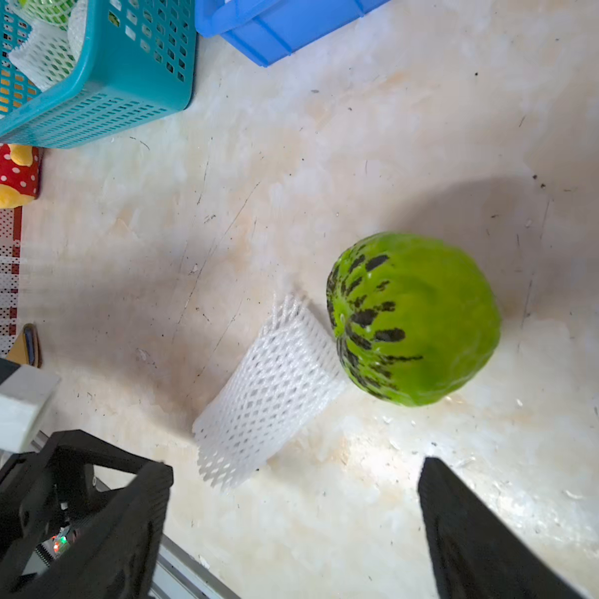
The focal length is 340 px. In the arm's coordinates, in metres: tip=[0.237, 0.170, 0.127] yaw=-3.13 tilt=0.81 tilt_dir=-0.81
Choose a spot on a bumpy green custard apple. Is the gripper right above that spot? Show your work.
Bumpy green custard apple: at (411, 304)
Spot straight below the gripper: (412, 406)
Error right in the image ≈ 0.021 m
Error up in the image ≈ 0.051 m
Image right, in the arm's axes = (cos(yaw), sin(yaw)) = (cos(-3.13), sin(-3.13)) = (-1.000, -0.012)
Image up, in the arm's axes = (-sin(yaw), cos(yaw)) = (0.012, -1.000)
Move = error right · image right + error up · image up = 0.021 · (-1.000, -0.012) + 0.051 · (0.012, -1.000) = (-0.020, -0.051) m
New position = tip + move = (0.237, 0.170) + (-0.020, -0.051) = (0.217, 0.119) m
Distance to move = √((-0.020)² + (-0.051)²) = 0.055 m
Lined up (within 0.02 m)? 0.055 ≥ 0.02, so no
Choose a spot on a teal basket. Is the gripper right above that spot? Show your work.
Teal basket: at (129, 84)
Spot straight below the gripper: (412, 406)
Error right in the image ≈ -0.188 m
Error up in the image ≈ 0.218 m
Image right, in the arm's axes = (cos(yaw), sin(yaw)) = (cos(-3.13), sin(-3.13)) = (-1.000, -0.012)
Image up, in the arm's axes = (-sin(yaw), cos(yaw)) = (0.012, -1.000)
Move = error right · image right + error up · image up = -0.188 · (-1.000, -0.012) + 0.218 · (0.012, -1.000) = (0.191, -0.216) m
New position = tip + move = (0.237, 0.170) + (0.191, -0.216) = (0.428, -0.046) m
Distance to move = √(0.191² + (-0.216)²) = 0.288 m
Lined up (within 0.02 m)? 0.288 ≥ 0.02, so no
